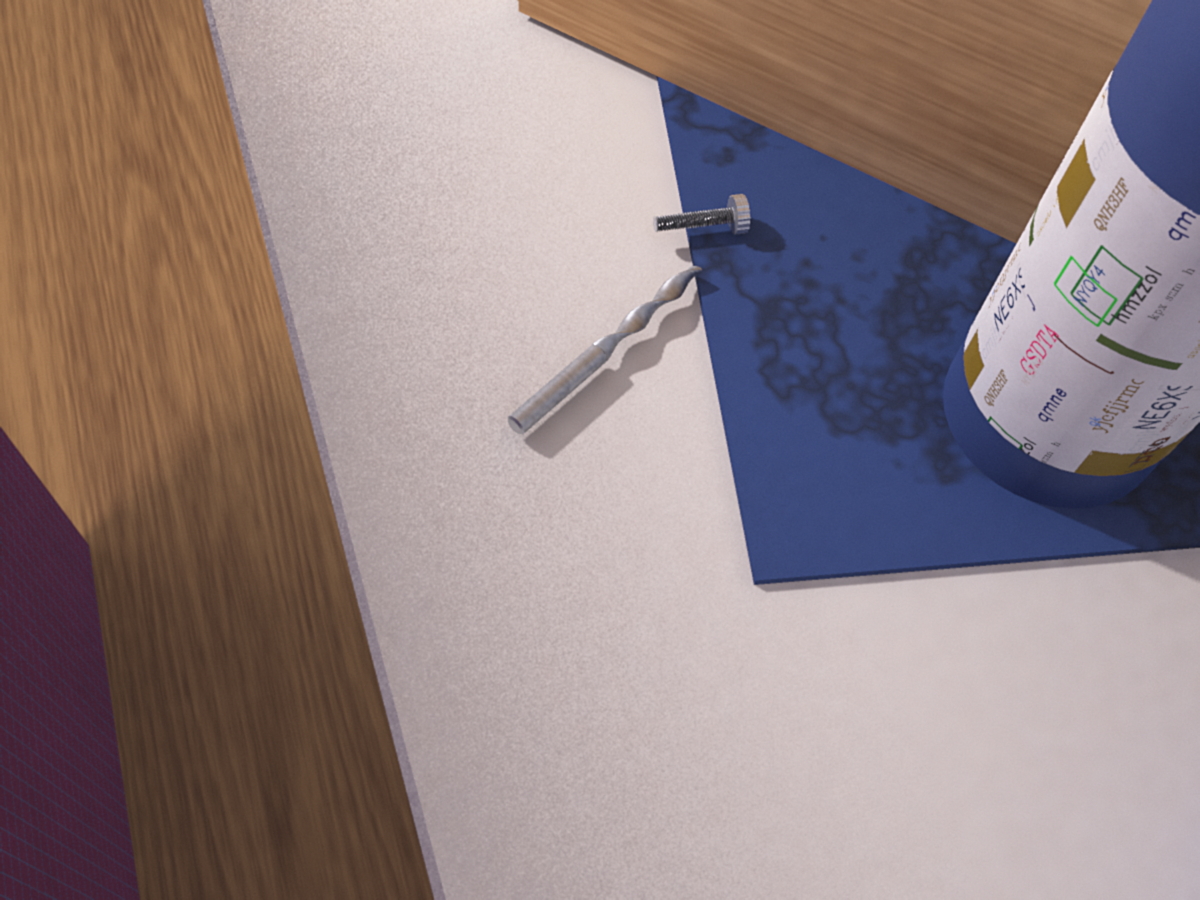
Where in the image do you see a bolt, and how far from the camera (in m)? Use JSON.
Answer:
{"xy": [710, 217], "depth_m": 0.287}

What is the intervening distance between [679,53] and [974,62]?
0.260ft

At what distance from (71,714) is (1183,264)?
83.2cm

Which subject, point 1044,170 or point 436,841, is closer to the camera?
point 436,841

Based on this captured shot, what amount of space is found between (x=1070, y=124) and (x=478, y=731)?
184 millimetres

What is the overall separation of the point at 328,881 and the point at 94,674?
247 mm

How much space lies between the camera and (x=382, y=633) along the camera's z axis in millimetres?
238

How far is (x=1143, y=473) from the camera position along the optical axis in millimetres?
251

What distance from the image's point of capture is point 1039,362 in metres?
0.228

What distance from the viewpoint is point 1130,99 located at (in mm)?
187

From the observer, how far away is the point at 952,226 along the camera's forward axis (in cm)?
29.8

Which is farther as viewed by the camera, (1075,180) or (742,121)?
(742,121)

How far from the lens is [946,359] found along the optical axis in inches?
10.90

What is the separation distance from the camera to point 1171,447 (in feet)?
0.796

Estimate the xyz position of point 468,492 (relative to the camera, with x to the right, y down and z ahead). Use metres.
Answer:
(-0.028, 0.009, 0.255)

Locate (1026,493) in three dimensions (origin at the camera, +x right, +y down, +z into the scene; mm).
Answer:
(93, 9, 257)

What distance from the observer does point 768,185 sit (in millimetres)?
301

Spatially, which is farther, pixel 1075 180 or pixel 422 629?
pixel 422 629
